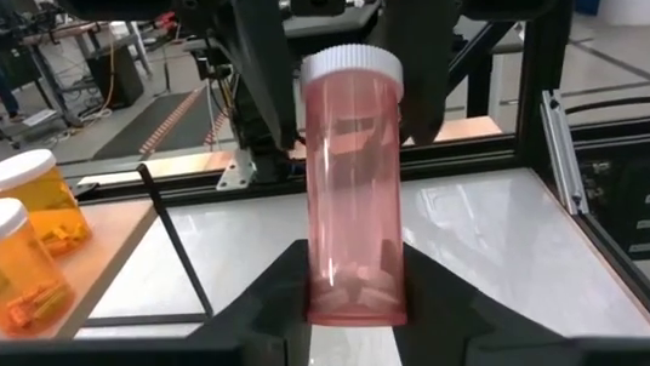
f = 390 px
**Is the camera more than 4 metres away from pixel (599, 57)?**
nope

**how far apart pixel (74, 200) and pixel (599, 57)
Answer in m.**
3.873

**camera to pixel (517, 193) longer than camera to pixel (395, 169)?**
yep

